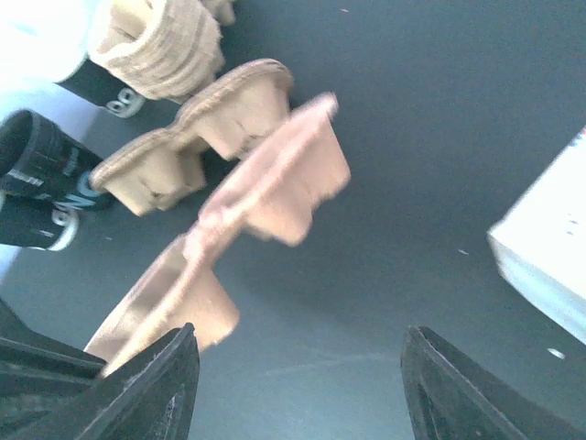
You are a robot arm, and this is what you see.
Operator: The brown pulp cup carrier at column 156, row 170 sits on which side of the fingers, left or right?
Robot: Left
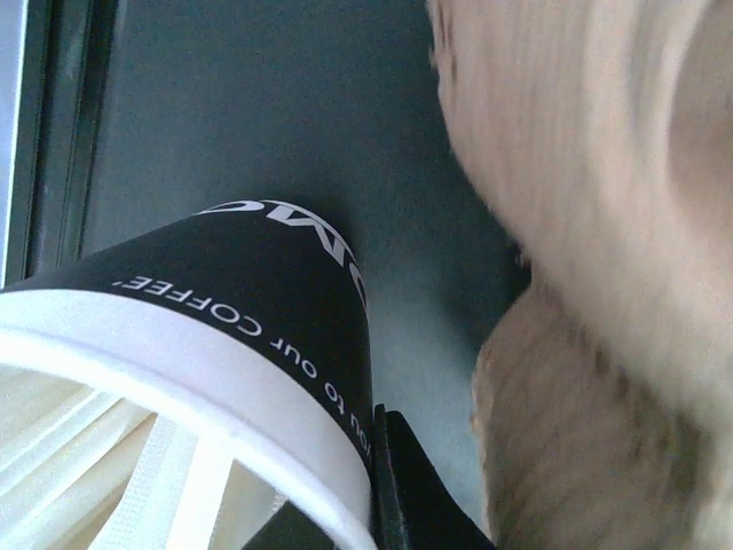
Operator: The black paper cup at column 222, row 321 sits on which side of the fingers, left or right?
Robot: Left
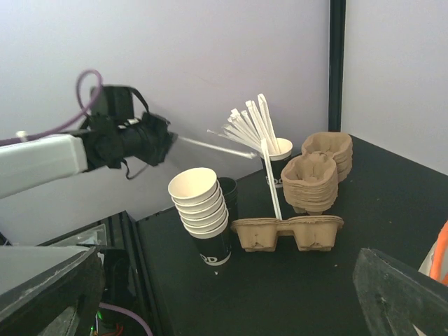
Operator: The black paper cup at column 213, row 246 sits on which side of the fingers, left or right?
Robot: Left
